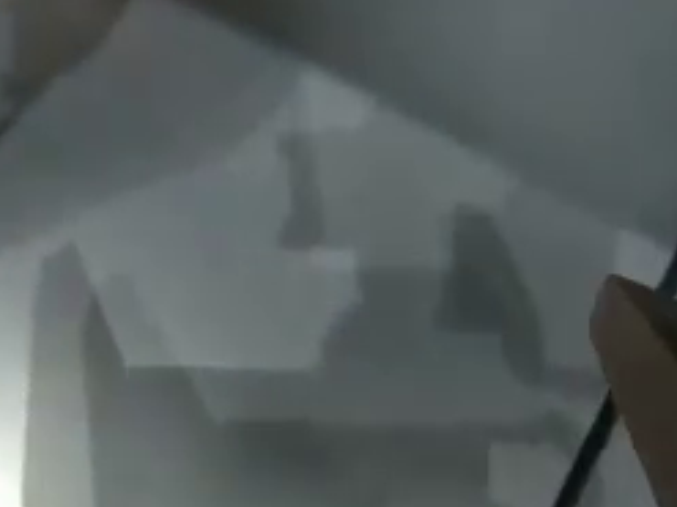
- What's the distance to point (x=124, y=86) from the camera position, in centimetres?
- about 21.3 centimetres
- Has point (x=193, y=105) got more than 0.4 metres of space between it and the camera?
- no
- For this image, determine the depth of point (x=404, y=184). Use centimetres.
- about 21.9 centimetres
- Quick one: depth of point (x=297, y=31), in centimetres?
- about 22.5 centimetres
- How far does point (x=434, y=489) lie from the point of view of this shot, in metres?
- about 0.199 metres
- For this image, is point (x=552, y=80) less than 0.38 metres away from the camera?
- yes
